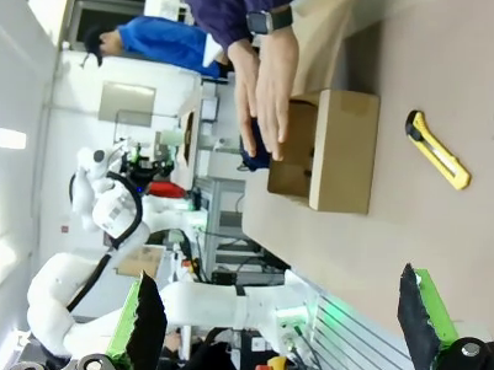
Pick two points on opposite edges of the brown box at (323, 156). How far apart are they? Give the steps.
Real size ≈ 17.4 cm
Edges: (316, 209), (332, 89)
Size in the image = √((332 − 316)² + (209 − 89)²) = 121 px
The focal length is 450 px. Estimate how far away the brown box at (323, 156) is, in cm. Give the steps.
Distance = focal length × real size / size in the image = 450 × 17.4 / 121 = 64.7 cm
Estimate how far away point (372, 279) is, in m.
0.628
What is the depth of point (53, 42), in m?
5.520
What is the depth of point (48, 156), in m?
5.718
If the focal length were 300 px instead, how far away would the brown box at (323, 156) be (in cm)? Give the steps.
Distance = focal length × real size / size in the image = 300 × 17.4 / 121 = 43.1 cm
